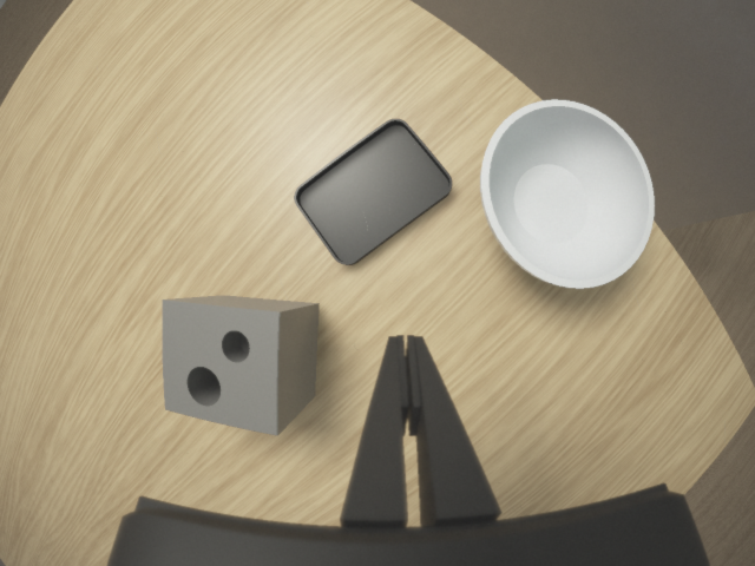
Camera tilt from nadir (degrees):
7
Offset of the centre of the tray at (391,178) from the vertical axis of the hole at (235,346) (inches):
4.8
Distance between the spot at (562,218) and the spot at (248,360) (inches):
9.0
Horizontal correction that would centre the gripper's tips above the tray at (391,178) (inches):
3.7
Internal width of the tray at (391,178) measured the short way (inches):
2.6
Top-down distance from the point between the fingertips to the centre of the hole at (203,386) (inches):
4.9
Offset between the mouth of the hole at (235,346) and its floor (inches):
0.9
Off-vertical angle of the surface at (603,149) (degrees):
27
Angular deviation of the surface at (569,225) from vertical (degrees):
90
